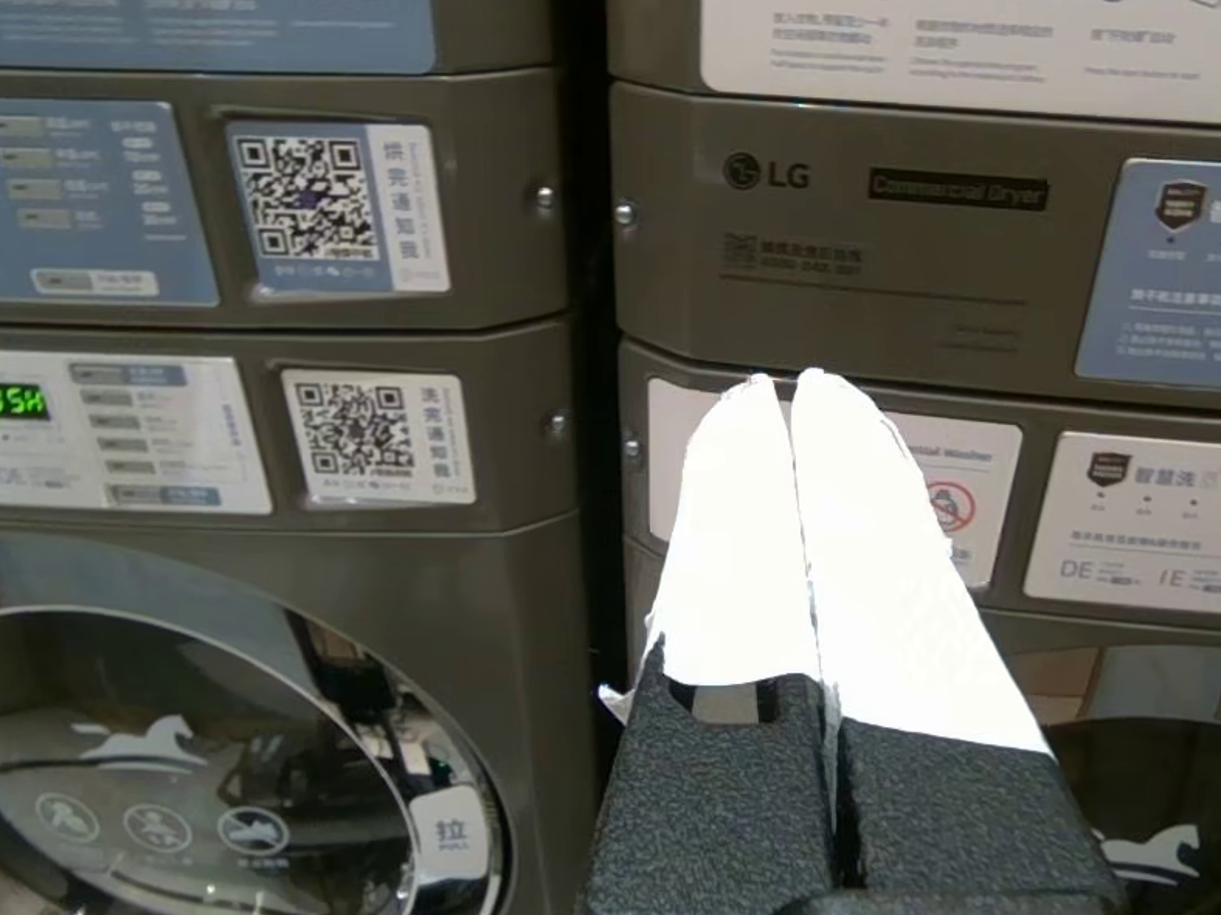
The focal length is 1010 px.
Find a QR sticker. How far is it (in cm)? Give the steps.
Position in the image: (379, 424)
Edge pixels: (297, 438), (468, 436)
Span in the image = sqrt((468 - 297)**2 + (438 - 436)**2) = 171 px
Real span ~ 9.8 cm
Depth = focal length * real span / span in the image = 1010 * 9.8 / 171 = 57.9 cm
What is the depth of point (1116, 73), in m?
0.40
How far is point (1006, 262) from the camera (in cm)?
45.2
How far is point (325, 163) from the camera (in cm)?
48.9
